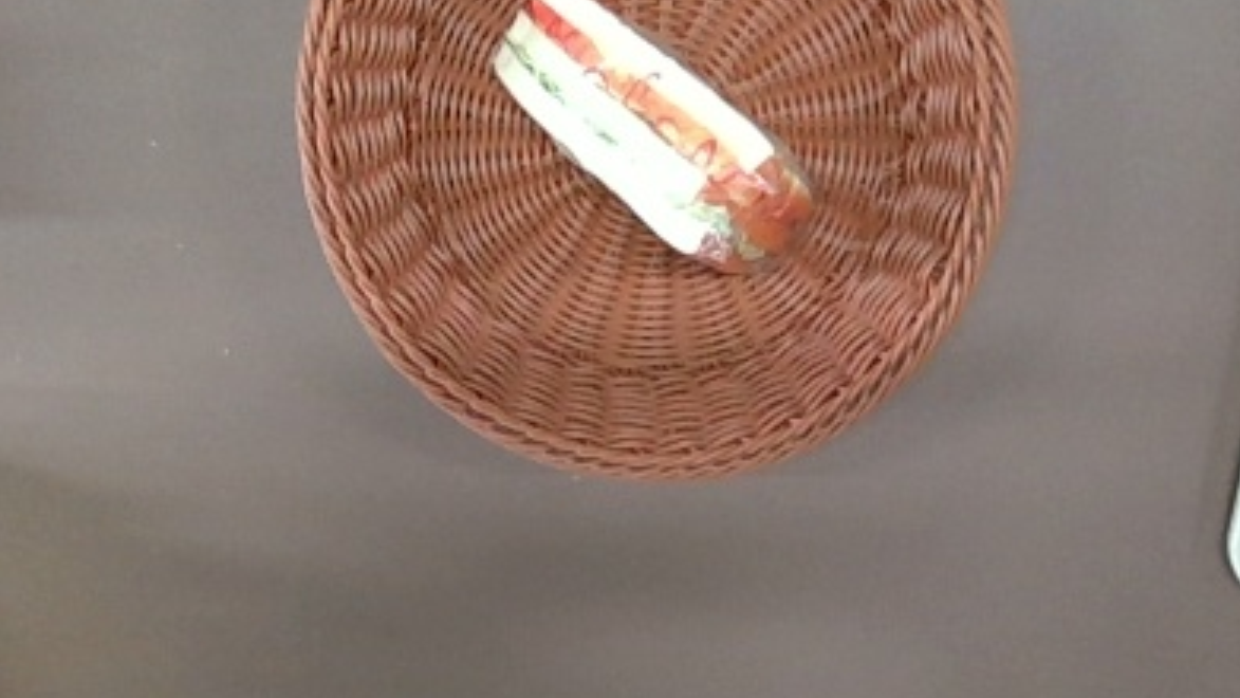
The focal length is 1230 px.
Operator: Looking at the picture, what's the actual width of the sandwich at pixel (651, 125)?
Robot: It measures about 52 millimetres.
Operator: Which sits in front relative to the camera, the basket at pixel (439, 309) or the sandwich at pixel (651, 125)?
Robot: Should be the sandwich.
